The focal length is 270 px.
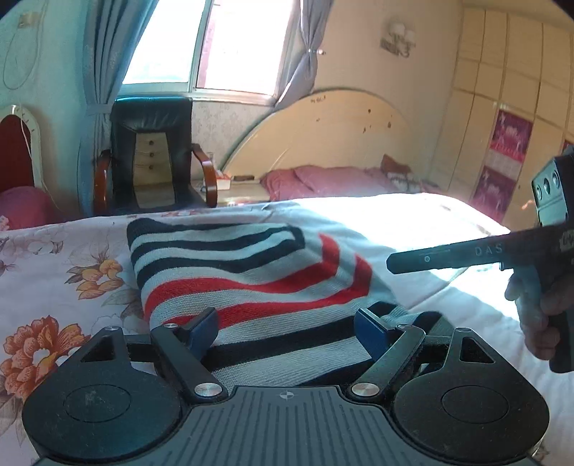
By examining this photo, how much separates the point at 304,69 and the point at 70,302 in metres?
1.657

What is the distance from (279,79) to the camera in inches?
56.20

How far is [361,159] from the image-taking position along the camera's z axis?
1999mm

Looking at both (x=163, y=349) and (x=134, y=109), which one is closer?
(x=163, y=349)

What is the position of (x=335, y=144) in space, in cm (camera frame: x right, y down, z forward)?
(35.2, -74.1, 181.3)

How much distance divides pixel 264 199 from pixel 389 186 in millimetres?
1053

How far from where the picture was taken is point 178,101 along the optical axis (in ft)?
3.772

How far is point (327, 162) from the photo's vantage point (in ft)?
6.102

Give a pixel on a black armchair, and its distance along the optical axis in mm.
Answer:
[151, 158], 1190 mm

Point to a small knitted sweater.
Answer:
(244,283)

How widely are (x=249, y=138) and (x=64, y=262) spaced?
1.452 m

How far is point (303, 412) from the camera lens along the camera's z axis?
0.055 metres

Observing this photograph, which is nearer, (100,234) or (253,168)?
(100,234)

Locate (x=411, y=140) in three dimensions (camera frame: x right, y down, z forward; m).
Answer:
(1.155, -0.999, 2.167)

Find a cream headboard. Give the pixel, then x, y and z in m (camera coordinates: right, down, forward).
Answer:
(323, 133), at (0.250, -0.790, 1.720)

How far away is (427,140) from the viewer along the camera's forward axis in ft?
7.479

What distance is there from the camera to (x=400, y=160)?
7.317 ft

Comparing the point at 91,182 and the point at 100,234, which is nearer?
the point at 100,234

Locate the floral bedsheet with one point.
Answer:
(54,272)

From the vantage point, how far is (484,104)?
1.833 meters

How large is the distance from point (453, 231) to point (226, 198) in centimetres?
112.2
